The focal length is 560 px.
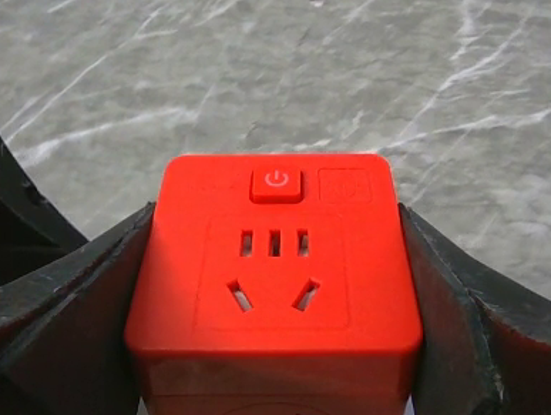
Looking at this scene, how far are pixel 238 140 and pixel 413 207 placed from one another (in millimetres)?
99

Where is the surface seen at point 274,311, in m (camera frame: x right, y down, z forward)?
(0.000, 0.020, 0.113)

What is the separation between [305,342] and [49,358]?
0.148 ft

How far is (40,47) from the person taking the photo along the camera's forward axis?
0.374 meters

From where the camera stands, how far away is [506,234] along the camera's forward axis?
0.789ft

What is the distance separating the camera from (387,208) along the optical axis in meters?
0.132

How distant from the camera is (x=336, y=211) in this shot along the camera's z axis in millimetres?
132

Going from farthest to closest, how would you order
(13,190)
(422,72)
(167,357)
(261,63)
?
(261,63) > (422,72) > (13,190) > (167,357)

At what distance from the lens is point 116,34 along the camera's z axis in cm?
36.4

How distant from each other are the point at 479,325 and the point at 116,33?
341 mm

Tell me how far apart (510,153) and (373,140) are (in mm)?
65

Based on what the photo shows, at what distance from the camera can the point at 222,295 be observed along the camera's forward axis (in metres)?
0.117

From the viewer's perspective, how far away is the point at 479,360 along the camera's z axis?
0.079m

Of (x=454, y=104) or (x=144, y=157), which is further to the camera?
(x=144, y=157)

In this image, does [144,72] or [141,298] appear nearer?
[141,298]

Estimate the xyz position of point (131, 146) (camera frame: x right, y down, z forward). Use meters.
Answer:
(-0.079, -0.034, 0.311)

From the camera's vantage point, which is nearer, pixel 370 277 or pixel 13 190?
pixel 370 277

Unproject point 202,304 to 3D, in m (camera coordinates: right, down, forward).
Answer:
(-0.014, 0.019, 0.115)

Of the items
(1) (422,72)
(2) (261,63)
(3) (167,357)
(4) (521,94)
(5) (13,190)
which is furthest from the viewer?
(2) (261,63)

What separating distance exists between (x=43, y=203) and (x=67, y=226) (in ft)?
0.038

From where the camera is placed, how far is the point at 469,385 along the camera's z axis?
0.084 m

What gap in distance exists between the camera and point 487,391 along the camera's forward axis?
7.5cm

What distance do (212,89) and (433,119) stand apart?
126 millimetres
